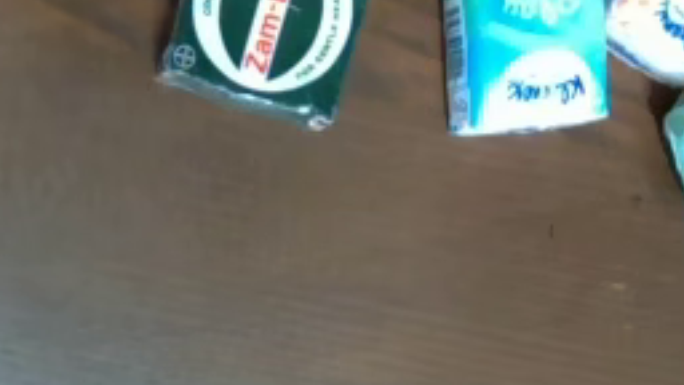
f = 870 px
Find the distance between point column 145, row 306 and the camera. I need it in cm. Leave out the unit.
31.7
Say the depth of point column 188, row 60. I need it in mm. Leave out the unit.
297
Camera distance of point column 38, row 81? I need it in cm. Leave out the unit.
30.4
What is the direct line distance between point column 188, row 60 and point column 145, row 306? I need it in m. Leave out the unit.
0.091
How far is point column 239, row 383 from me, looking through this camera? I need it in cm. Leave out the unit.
32.8
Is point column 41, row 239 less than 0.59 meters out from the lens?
Yes
